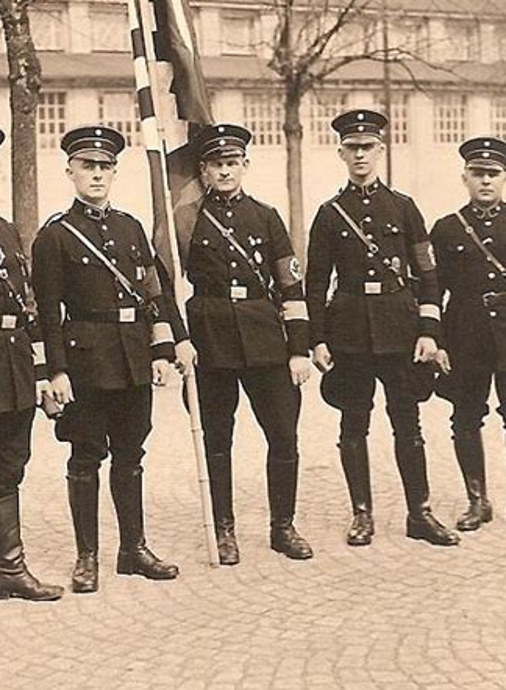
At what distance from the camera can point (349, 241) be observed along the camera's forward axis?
14.0ft

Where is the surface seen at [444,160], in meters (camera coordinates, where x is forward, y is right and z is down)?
(7.07, 1.20, -1.16)

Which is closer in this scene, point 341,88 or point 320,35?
point 320,35

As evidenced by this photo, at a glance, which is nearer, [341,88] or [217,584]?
[217,584]

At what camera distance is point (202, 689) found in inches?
123

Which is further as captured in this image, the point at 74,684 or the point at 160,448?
the point at 160,448

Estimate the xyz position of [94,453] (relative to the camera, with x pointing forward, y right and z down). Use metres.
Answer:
(3.93, -0.55, 0.38)

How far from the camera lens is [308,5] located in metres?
9.97

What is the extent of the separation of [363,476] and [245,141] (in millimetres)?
1372

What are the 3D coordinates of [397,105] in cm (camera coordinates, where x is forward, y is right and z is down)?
(890, 114, -190)

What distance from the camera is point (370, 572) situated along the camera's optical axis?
4.00m

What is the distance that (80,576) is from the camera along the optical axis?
12.9 feet

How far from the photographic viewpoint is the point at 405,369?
4.34 m

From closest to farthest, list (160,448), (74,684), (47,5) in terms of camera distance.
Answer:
(74,684) < (160,448) < (47,5)

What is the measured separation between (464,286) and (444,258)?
0.14 metres

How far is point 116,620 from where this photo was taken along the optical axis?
3.64 meters

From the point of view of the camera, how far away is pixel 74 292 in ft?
12.7

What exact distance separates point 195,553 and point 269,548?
0.92ft

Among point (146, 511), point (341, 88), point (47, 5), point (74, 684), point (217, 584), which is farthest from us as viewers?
point (341, 88)

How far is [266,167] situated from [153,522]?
6972 mm

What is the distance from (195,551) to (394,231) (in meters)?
1.43

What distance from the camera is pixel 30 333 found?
3.77 m

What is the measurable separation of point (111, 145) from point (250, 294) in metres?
0.74
